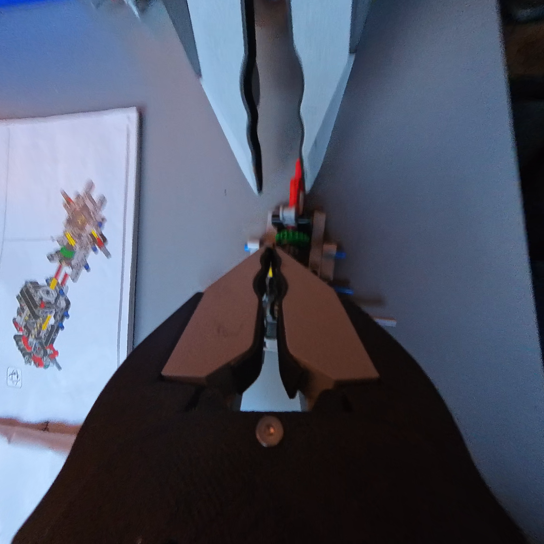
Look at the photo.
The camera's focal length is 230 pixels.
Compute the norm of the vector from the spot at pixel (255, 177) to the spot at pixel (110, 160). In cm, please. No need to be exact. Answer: Roughly 14cm.
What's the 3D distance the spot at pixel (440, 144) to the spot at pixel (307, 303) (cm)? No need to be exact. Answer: Roughly 16cm.
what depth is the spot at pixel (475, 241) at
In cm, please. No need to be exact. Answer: 15cm from the camera.
